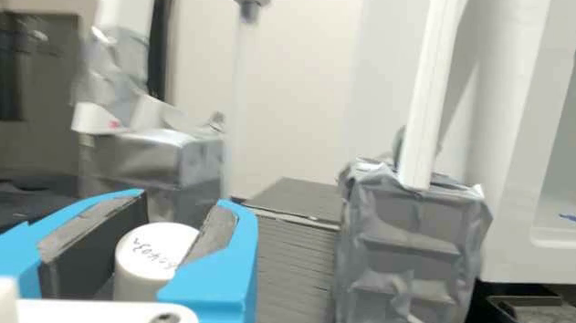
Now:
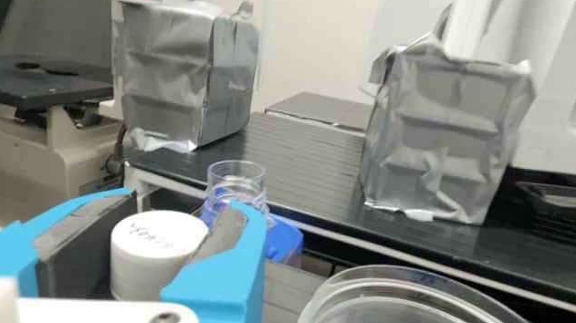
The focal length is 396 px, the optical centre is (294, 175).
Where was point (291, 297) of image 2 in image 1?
out of view
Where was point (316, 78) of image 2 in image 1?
[296, 158]
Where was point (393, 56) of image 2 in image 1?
[353, 180]
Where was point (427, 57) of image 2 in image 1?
[383, 186]
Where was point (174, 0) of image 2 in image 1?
[144, 125]
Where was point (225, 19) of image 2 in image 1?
[193, 143]
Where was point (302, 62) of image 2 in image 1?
[282, 144]
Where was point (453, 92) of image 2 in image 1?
[412, 217]
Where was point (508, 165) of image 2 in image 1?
[477, 280]
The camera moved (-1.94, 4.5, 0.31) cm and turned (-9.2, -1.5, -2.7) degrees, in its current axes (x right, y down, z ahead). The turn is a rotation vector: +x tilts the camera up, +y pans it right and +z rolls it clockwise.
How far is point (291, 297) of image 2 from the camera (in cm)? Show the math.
Same point in image 1: out of view, so can't triangulate
Estimated depth ≈ 18.9 cm
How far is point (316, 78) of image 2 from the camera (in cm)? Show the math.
Same point in image 1: (296, 158)
Lens distortion: small
With the camera's turn undone = (296, 158) rotated by (9.2, 1.5, 2.7) degrees = (309, 94)
Disparity in y = 94 - 78 = 16 px
Pixels from centre = 94 - 175 = -81 px
Depth = (focal length × move down - pixels from centre × move ahead) / disparity = (396 × 4.5 - (-81) × 0.31) / 16 = (1782 - (-25.11)) / 16 = 1807.11 / 16 = 112.9 cm
